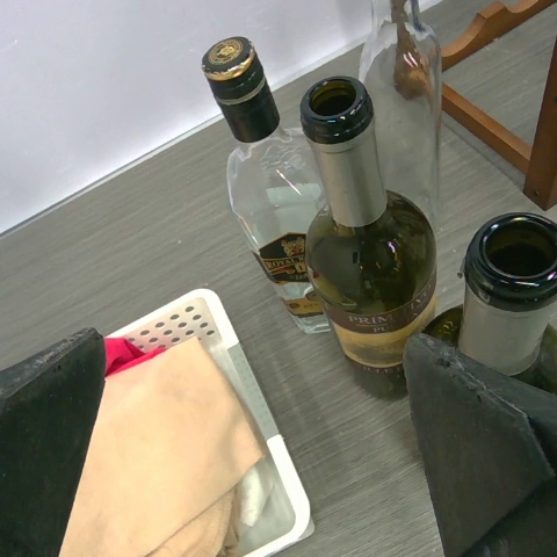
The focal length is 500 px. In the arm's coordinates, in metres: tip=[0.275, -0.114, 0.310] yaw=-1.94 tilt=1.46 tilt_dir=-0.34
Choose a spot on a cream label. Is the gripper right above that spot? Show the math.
Cream label: at (381, 345)
Going straight down, the gripper lands at: (367, 506)
Gap right in the image ≈ 0.032 m
Gap up in the image ≈ 0.070 m
Image right, in the arm's axes = (cos(yaw), sin(yaw)) = (cos(-1.94), sin(-1.94)) = (-0.361, -0.933)
Image up, in the arm's axes = (-sin(yaw), cos(yaw)) = (0.933, -0.361)
Move = gap right · image right + gap up · image up = 0.032 · (-0.361, -0.933) + 0.070 · (0.933, -0.361) = (0.054, -0.055) m
New position = tip + move = (0.275, -0.114) + (0.054, -0.055) = (0.329, -0.169) m
Distance to move = √(0.054² + (-0.055)²) = 0.077 m
Lined up (within 0.02 m)? 0.077 ≥ 0.02, so no
